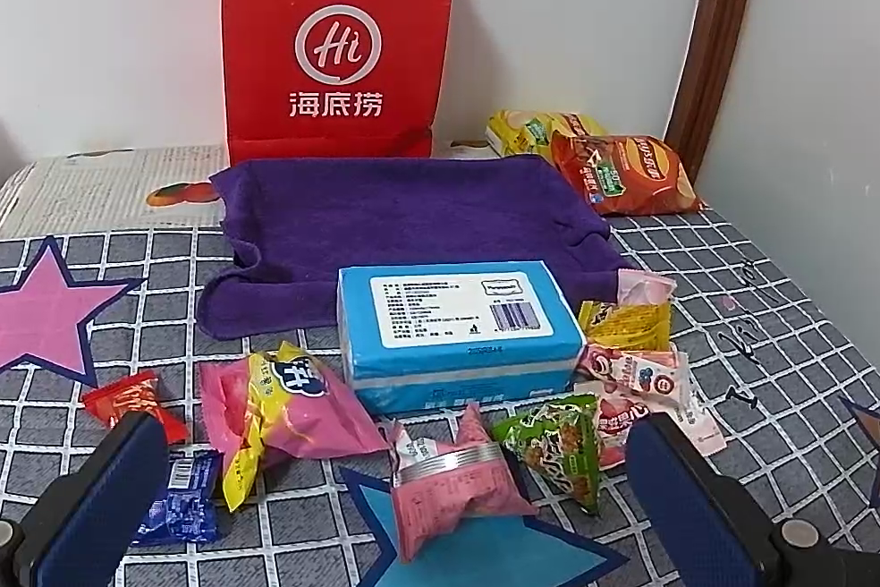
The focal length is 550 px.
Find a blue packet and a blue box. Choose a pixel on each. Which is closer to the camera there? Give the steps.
Blue packet: pixel (181, 515), depth ≈ 25.7 cm
Blue box: pixel (430, 334), depth ≈ 33.9 cm
Depths: 25.7 < 33.9
Closer: blue packet
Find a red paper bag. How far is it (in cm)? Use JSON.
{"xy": [335, 15], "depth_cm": 48.7}
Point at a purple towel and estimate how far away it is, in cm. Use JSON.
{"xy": [300, 221], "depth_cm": 52.1}
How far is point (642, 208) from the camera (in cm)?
59.6
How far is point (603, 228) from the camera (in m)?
0.497
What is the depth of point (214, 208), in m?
0.534
